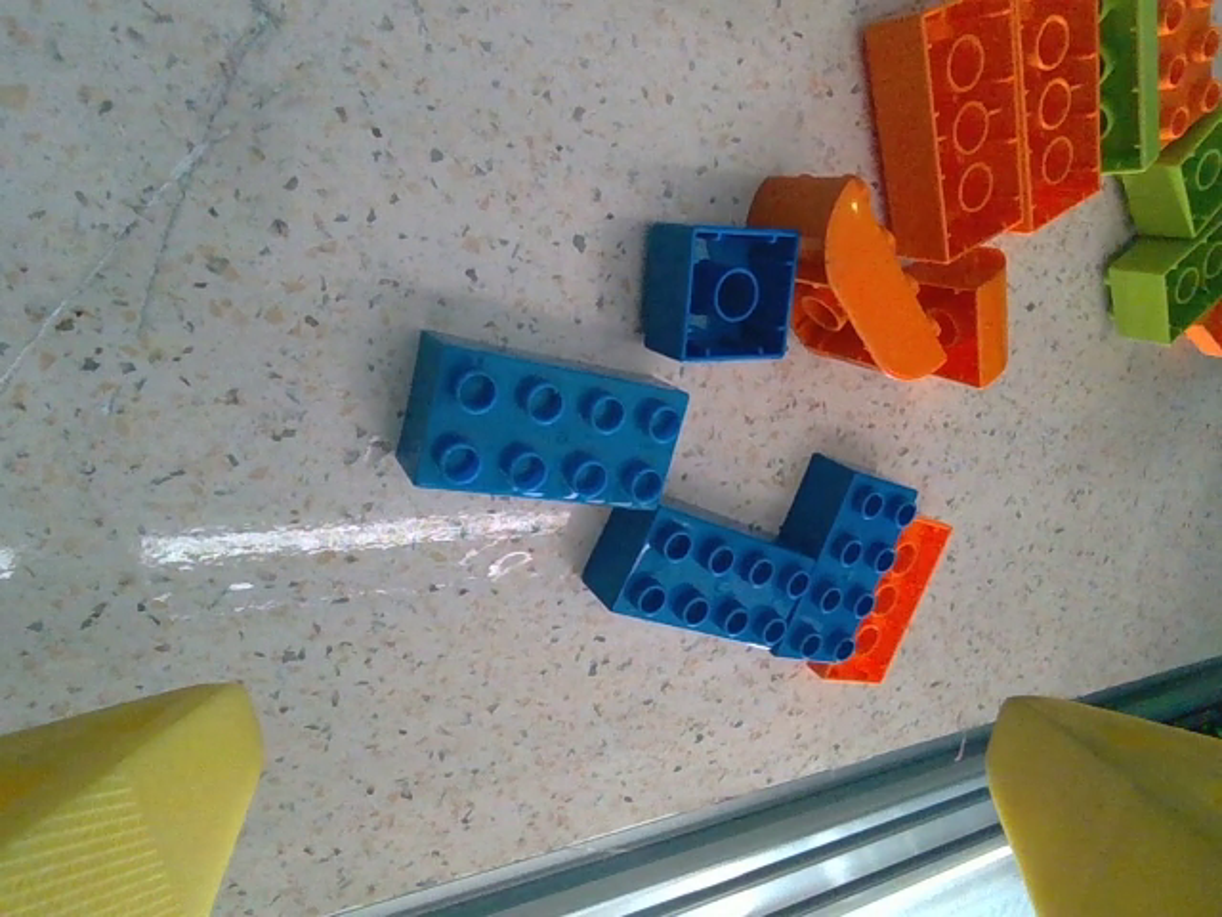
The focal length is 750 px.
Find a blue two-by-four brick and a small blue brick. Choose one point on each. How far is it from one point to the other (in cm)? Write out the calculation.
Blue two-by-four brick: pixel (846, 520), depth ≈ 22.7 cm
Small blue brick: pixel (676, 568), depth ≈ 20.2 cm
Difference across the image ≈ 5.5 cm
Depth difference = 22.7 − 20.2 = 2.5 cm
Straight-line distance = √(difference across the image² + depth difference²) = √(5.5² + 2.5²) = 6.0 cm
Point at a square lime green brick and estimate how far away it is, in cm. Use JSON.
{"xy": [1173, 195], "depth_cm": 24.5}
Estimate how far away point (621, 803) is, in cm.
25.0
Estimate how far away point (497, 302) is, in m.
0.176
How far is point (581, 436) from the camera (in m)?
0.175
